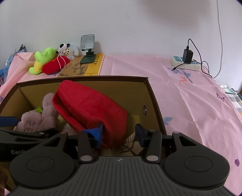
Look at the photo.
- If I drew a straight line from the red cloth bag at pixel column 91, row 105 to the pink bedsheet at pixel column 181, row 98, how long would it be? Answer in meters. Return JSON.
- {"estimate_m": 0.282}
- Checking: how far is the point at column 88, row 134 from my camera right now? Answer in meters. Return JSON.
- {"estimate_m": 0.099}
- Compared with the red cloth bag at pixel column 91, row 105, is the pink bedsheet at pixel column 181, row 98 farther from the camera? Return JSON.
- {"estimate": true}
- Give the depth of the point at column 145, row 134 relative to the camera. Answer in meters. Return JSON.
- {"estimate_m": 0.105}
